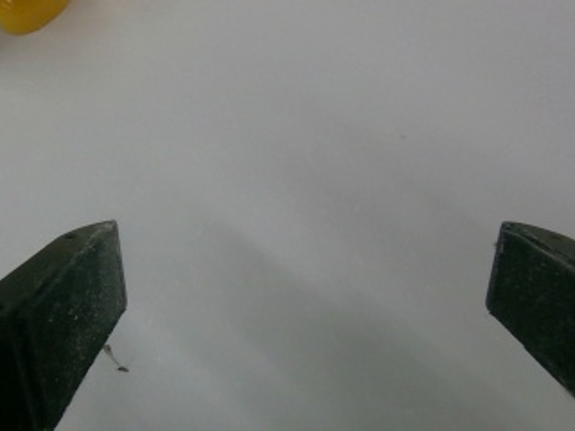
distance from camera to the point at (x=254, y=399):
12.2 cm
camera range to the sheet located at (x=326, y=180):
15.8 cm
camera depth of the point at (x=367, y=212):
15.2 cm
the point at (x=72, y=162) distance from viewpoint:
16.1 cm
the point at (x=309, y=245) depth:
14.6 cm
